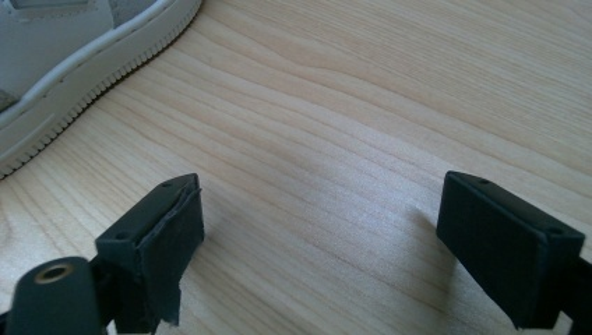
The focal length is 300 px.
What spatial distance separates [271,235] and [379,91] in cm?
7.8

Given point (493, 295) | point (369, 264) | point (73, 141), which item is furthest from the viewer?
point (73, 141)

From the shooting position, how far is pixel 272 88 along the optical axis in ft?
0.438

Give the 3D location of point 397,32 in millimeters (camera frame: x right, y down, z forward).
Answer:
(51, -68, 152)

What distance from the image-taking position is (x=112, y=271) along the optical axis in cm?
5.7

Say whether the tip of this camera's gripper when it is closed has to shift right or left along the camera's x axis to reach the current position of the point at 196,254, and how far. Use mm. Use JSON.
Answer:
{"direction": "left", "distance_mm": 41}

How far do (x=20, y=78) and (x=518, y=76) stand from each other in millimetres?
198

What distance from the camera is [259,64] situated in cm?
14.1

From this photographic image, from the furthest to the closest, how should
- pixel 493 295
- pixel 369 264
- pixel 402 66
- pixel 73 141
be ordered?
pixel 402 66
pixel 73 141
pixel 369 264
pixel 493 295

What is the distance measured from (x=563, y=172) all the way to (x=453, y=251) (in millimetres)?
65

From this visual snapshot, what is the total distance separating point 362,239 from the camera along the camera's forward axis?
10.1cm

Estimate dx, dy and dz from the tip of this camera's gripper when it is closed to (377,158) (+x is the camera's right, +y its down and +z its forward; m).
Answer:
(0.023, -0.010, 0.005)

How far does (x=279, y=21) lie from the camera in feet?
0.510

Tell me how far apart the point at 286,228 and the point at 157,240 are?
4.9 centimetres

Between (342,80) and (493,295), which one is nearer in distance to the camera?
(493,295)

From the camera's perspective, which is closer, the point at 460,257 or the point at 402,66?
the point at 460,257

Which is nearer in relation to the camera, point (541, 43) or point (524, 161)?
point (524, 161)

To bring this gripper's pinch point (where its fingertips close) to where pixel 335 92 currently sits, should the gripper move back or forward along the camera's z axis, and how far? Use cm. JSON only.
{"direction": "forward", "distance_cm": 2.1}

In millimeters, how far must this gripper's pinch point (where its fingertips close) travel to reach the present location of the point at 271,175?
18

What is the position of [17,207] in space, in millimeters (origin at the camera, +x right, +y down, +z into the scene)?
(-98, 14, 106)

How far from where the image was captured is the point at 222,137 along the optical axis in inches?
4.76

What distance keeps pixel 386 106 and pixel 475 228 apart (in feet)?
0.226

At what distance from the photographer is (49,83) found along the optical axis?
0.108 metres

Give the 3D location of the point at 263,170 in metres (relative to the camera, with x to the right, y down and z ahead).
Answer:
(-0.012, 0.001, 0.114)

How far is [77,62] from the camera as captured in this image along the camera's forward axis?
0.113 m

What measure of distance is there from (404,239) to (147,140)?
0.103 meters

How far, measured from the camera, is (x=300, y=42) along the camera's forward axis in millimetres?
148
